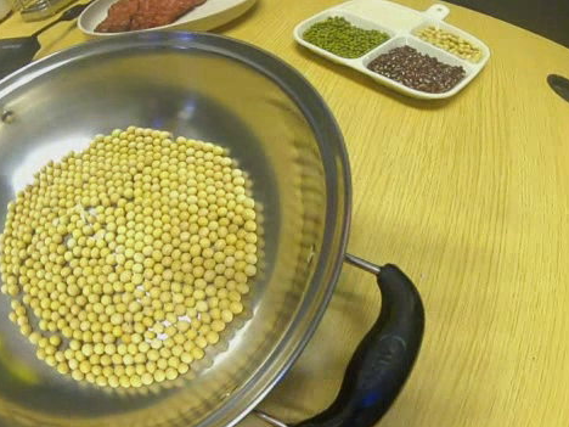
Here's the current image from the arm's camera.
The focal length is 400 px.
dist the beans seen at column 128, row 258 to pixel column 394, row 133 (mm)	206
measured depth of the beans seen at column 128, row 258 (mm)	202
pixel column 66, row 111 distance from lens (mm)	240
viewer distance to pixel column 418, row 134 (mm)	276
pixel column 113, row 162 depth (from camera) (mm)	238
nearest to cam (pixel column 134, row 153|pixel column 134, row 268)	pixel column 134, row 268
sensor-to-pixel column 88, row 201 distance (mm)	222
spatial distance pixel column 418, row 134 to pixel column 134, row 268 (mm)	222
